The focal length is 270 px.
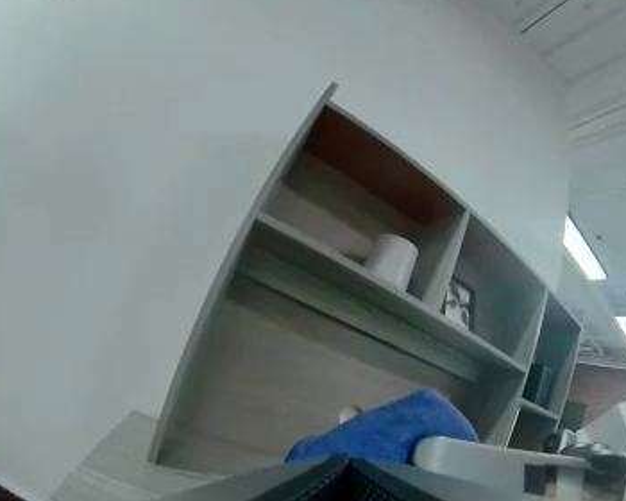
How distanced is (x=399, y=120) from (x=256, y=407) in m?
0.752

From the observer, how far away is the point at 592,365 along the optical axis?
322.7 cm

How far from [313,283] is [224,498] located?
414mm

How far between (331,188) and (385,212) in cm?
12.2

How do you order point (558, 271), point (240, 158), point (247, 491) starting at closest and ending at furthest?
point (247, 491) → point (240, 158) → point (558, 271)

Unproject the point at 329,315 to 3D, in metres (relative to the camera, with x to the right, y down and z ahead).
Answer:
(0.030, 0.118, 0.483)

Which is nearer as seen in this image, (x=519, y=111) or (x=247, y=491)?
(x=247, y=491)

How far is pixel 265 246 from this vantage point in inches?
17.18

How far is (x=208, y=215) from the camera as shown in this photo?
0.490 metres

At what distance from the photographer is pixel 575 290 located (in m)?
2.689

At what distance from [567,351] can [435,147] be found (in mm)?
704

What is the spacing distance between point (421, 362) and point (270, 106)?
64.9 centimetres

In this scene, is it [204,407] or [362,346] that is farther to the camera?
[362,346]

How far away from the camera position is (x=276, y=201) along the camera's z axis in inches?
19.86

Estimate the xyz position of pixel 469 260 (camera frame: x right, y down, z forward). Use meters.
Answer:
(0.376, 0.009, 0.594)

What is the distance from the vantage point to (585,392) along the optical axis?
3.062 metres

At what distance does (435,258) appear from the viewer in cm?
47.3

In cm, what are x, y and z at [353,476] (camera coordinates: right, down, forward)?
(1.4, 8.6, 7.9)

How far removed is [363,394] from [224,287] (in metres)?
0.339

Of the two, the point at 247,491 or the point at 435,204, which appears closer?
the point at 247,491

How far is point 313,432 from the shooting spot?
0.427 meters

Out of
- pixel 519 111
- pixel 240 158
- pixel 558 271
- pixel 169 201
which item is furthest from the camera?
pixel 519 111

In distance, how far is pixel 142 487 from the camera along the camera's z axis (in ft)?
0.637
